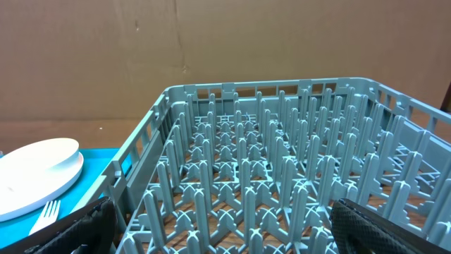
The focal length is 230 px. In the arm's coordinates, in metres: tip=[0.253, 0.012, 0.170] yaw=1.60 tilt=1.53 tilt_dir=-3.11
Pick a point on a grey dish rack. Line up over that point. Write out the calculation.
Grey dish rack: pixel (262, 149)
Spot straight below the gripper: below the image
Error right in the image ≈ 0.064 m
Error up in the image ≈ 0.305 m
Image right, in the arm's axes = (cos(yaw), sin(yaw)) = (cos(1.60), sin(1.60)) = (-0.029, 1.000)
Image up, in the arm's axes = (-sin(yaw), cos(yaw)) = (-1.000, -0.029)
Move = error right × image right + error up × image up = 0.064 × (-0.029, 1.000) + 0.305 × (-1.000, -0.029) = (-0.307, 0.055) m
Goal = tip + move = (0.253, 0.012) + (-0.307, 0.055) = (-0.054, 0.067) m
Distance to move = √((-0.307)² + 0.055²) = 0.312 m
Lined up to begin with (within 0.02 m)? 0.312 ≥ 0.02, so no
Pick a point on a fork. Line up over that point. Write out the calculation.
Fork: pixel (47, 218)
Spot straight below the gripper: below the image
Error right in the image ≈ -0.258 m
Error up in the image ≈ 0.155 m
Image right, in the arm's axes = (cos(yaw), sin(yaw)) = (cos(1.60), sin(1.60)) = (-0.029, 1.000)
Image up, in the arm's axes = (-sin(yaw), cos(yaw)) = (-1.000, -0.029)
Move = error right × image right + error up × image up = -0.258 × (-0.029, 1.000) + 0.155 × (-1.000, -0.029) = (-0.148, -0.262) m
Goal = tip + move = (0.253, 0.012) + (-0.148, -0.262) = (0.105, -0.250) m
Distance to move = √((-0.148)² + (-0.262)²) = 0.301 m
Lined up to begin with (within 0.02 m)? 0.301 ≥ 0.02, so no
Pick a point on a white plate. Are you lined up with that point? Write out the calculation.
White plate: pixel (39, 168)
Spot straight below the gripper: below the image
Error right in the image ≈ -0.306 m
Error up in the image ≈ 0.224 m
Image right, in the arm's axes = (cos(yaw), sin(yaw)) = (cos(1.60), sin(1.60)) = (-0.029, 1.000)
Image up, in the arm's axes = (-sin(yaw), cos(yaw)) = (-1.000, -0.029)
Move = error right × image right + error up × image up = -0.306 × (-0.029, 1.000) + 0.224 × (-1.000, -0.029) = (-0.215, -0.312) m
Goal = tip + move = (0.253, 0.012) + (-0.215, -0.312) = (0.038, -0.300) m
Distance to move = √((-0.215)² + (-0.312)²) = 0.379 m
Lined up (within 0.02 m)? 0.379 ≥ 0.02, so no
